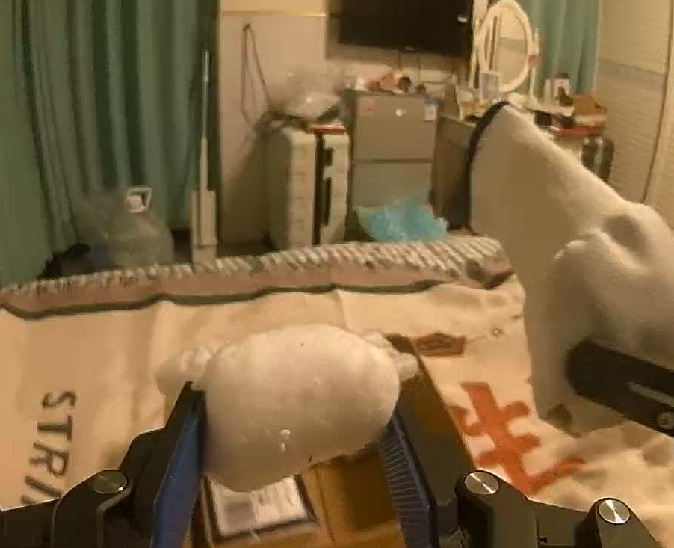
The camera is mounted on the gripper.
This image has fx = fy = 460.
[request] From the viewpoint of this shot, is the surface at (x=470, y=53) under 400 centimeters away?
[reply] Yes.
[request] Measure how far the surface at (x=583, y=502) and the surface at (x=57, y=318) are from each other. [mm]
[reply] 653
